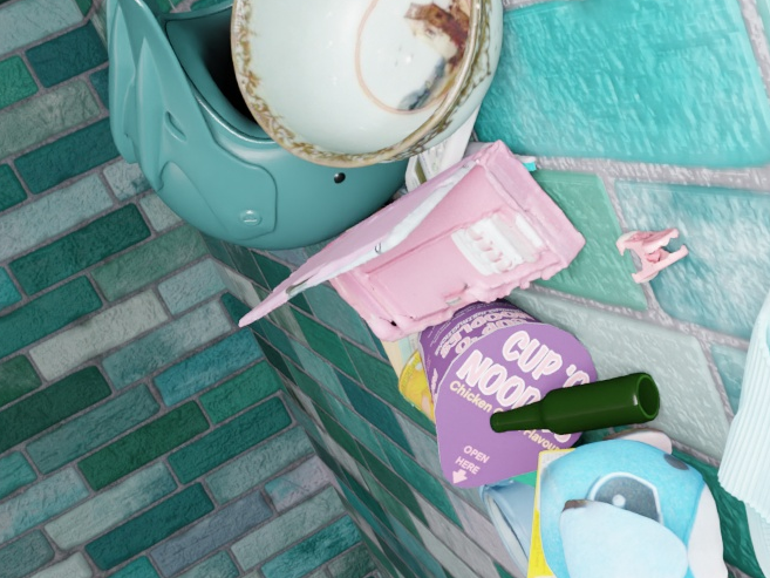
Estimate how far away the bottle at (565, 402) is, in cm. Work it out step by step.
Opposite edges: (490, 427), (659, 393)
True size ~ 11.4 cm
Apparent size = sqrt((659 - 490)**2 + (427 - 393)**2) = 172 px
Focal length ~ 1080 px
Depth = focal length * true size / apparent size = 1080 * 11.4 / 172 = 71.6 cm
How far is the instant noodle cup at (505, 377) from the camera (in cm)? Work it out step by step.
Opposite edges: (499, 300), (499, 482)
True size ~ 13.8 cm
Apparent size = 482 - 300 = 182 px
Depth = focal length * true size / apparent size = 1080 * 13.8 / 182 = 81.9 cm
